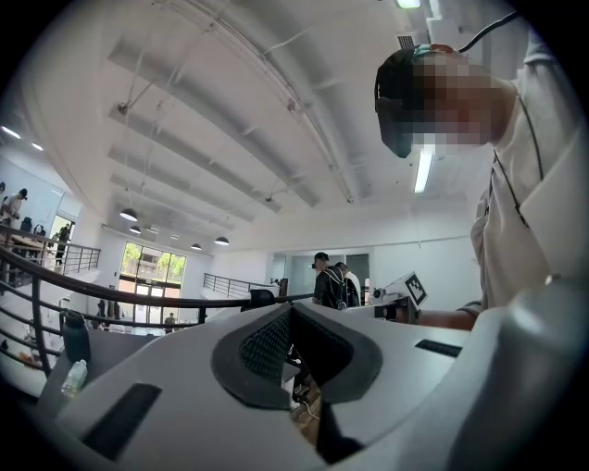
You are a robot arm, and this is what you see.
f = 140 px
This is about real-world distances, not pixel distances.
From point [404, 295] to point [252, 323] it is 27.8 cm.
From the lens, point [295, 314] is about 9.7 cm away.
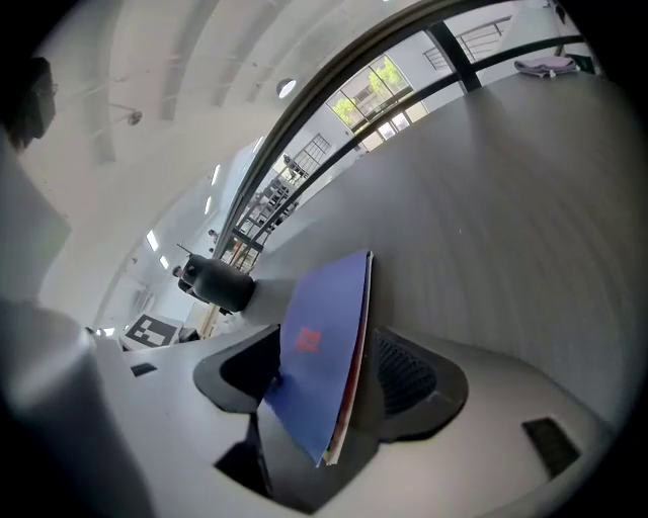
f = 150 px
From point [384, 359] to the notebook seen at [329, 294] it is 10.7 cm.
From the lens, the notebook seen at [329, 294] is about 18.6 cm away.
